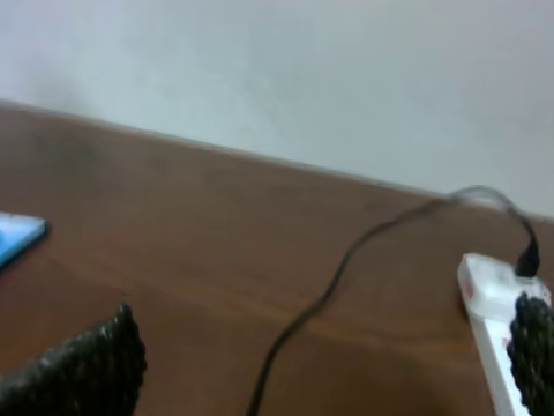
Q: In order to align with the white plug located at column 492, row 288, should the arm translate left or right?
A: right
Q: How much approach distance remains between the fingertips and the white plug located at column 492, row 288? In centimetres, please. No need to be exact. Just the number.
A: 20
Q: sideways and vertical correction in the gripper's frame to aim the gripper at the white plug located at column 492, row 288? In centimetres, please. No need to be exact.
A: right: 15, down: 13
